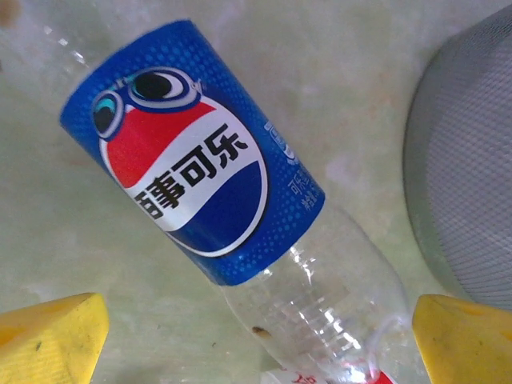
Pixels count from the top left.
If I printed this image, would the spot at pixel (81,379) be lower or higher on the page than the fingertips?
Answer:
lower
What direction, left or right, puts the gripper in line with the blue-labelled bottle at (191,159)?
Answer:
left
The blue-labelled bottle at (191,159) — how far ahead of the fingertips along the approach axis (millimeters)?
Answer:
about 12 mm
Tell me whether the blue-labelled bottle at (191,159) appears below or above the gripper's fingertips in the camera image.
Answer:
above
